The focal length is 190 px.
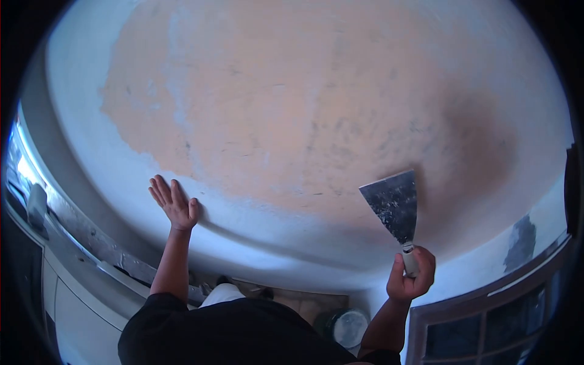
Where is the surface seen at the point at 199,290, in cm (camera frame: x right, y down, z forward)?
(-79.5, 84.9, 128.6)

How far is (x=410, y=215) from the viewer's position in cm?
21.3

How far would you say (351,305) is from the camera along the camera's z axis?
4.122 feet

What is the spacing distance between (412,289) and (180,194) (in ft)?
1.558

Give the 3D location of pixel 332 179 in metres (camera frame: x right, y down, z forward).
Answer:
(0.059, -0.016, 0.277)

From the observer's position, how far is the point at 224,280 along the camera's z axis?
1177mm

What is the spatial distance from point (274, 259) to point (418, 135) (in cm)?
60.8

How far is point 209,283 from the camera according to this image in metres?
1.292

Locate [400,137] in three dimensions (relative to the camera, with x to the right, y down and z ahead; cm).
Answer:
(13.3, -6.6, 19.8)

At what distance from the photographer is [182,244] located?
1.234 ft

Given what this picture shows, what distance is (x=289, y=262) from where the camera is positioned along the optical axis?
2.185 feet

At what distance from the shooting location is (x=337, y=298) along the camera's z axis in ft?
4.354

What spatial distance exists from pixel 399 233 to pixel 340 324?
1.033 metres

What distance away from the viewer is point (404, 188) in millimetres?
200

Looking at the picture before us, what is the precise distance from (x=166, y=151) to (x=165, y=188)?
0.111 meters

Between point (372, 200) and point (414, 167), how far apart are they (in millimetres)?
89

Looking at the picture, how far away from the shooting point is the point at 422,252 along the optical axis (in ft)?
0.724

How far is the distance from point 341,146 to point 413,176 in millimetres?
98
